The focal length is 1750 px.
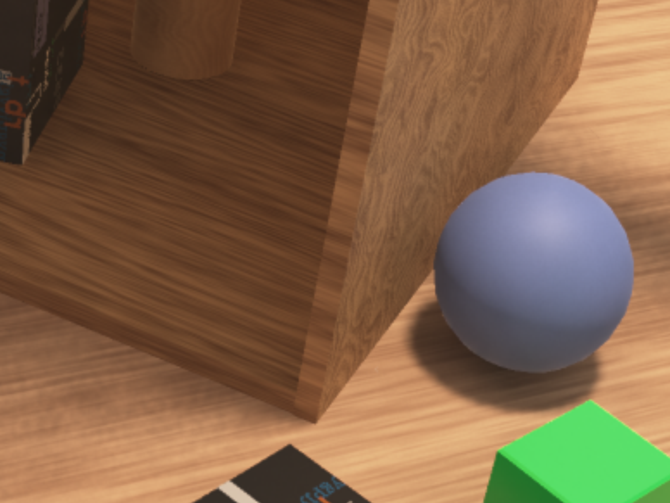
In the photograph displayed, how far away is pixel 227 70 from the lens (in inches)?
24.05

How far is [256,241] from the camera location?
52.9 cm

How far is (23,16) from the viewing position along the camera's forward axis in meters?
0.513

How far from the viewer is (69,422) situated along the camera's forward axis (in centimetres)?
45.8

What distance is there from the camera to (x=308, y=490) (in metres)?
0.409

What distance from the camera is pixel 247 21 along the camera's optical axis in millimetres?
647

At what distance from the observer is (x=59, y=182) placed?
53.8cm

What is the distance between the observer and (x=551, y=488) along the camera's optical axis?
1.338 ft

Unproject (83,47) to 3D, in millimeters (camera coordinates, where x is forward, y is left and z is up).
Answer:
(595, 86, 69)
